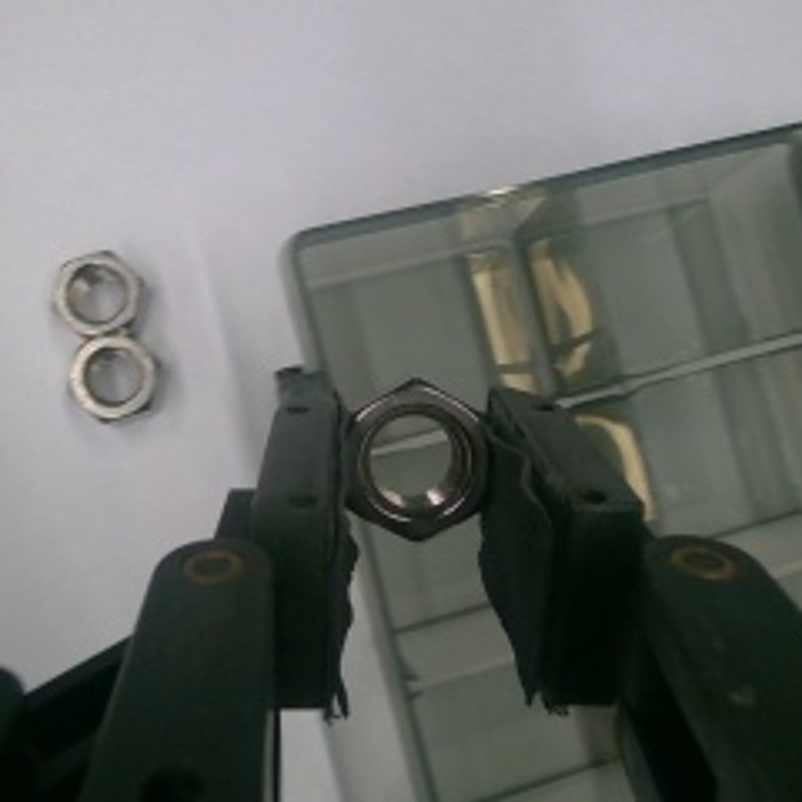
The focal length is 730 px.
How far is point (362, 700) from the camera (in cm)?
18.8
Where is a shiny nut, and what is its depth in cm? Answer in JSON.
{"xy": [422, 512], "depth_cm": 9.0}
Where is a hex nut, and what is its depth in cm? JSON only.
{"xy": [98, 269], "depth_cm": 18.1}
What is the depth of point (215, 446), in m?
0.188
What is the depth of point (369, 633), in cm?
18.9
